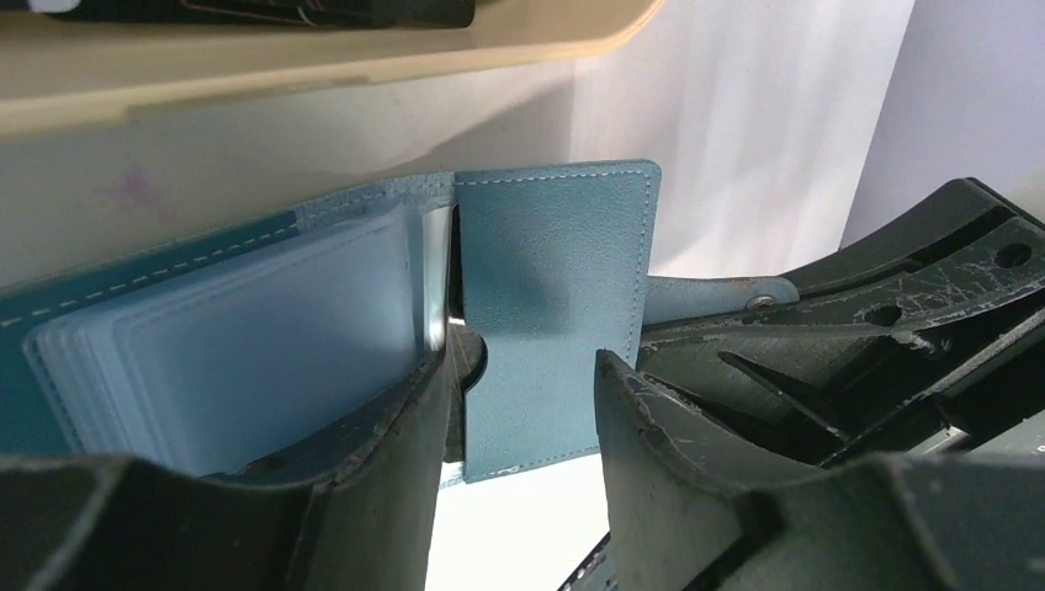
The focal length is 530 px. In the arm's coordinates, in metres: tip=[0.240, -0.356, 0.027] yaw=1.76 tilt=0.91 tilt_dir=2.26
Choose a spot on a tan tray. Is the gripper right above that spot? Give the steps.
Tan tray: pixel (208, 64)
Spot straight below the gripper: (496, 348)
Error right in the image ≈ -0.067 m
Error up in the image ≈ 0.082 m
Image right, in the arm's axes = (cos(yaw), sin(yaw)) = (cos(1.76), sin(1.76)) = (-0.188, 0.982)
Image up, in the arm's axes = (-sin(yaw), cos(yaw)) = (-0.982, -0.188)
Move = error right · image right + error up · image up = -0.067 · (-0.188, 0.982) + 0.082 · (-0.982, -0.188) = (-0.068, -0.081) m
Target = tip + move = (0.240, -0.356) + (-0.068, -0.081) = (0.172, -0.437) m
Length of the move = √((-0.068)² + (-0.081)²) = 0.106 m
Lined up (within 0.02 m)? 0.106 ≥ 0.02, so no
